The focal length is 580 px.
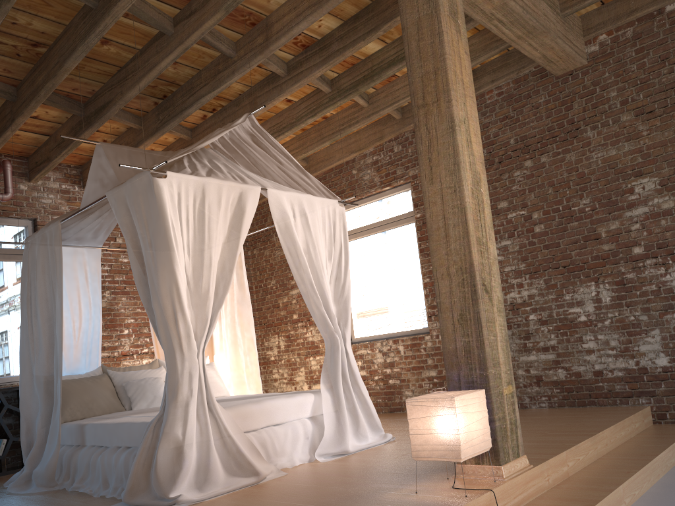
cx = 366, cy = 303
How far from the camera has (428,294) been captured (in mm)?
6614

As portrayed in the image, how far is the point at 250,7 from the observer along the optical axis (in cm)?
456

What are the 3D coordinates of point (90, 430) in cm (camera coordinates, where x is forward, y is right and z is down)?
(444, -210, 97)

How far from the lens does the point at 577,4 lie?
4.82 m

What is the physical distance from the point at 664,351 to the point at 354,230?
12.7 ft

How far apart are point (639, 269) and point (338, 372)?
2.80 m

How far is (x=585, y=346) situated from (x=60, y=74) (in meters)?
5.06

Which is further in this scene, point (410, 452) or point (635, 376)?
point (635, 376)

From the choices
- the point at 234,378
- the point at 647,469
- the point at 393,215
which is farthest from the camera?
the point at 393,215

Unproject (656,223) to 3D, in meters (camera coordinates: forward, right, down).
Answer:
(5.04, 2.51, -0.69)

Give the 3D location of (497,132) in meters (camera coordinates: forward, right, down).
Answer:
(6.02, 1.35, -1.77)

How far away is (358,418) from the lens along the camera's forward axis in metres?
4.71

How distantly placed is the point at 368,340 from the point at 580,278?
278 centimetres

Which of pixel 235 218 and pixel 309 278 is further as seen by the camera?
pixel 309 278

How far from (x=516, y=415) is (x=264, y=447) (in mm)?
1831

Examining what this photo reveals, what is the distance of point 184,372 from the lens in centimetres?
369

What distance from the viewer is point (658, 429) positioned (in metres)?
4.84

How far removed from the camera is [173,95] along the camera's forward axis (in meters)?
5.63

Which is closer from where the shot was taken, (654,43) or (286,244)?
(286,244)

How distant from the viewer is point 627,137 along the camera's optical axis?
519cm

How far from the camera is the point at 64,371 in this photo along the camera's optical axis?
17.3ft

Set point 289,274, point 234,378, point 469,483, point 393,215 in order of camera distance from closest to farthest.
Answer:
point 469,483 → point 234,378 → point 393,215 → point 289,274

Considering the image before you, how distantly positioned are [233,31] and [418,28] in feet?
6.77
